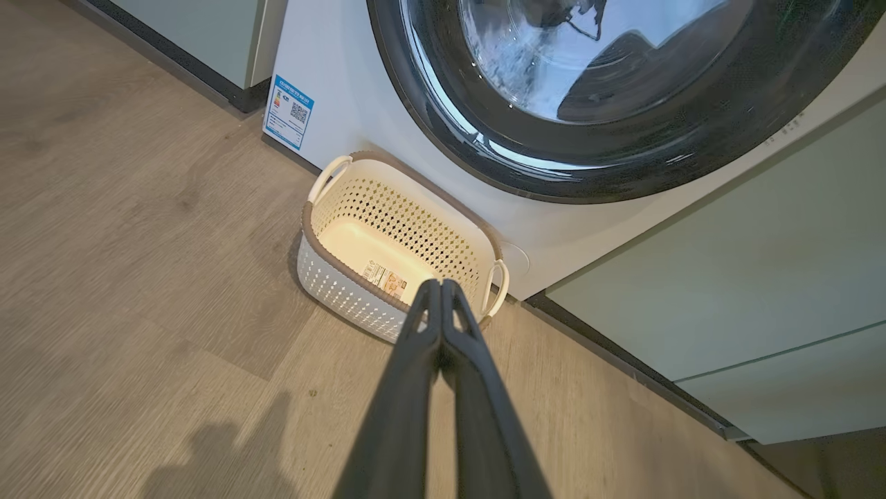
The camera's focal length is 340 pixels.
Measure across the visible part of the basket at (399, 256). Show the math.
True size ~ 25.0 cm
Edges: (354, 323), (443, 191)
Size in pixels = sqrt((443 - 354)**2 + (323 - 191)**2) = 159 px
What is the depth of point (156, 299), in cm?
40.8
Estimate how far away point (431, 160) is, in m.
0.530
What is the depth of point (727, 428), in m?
0.900
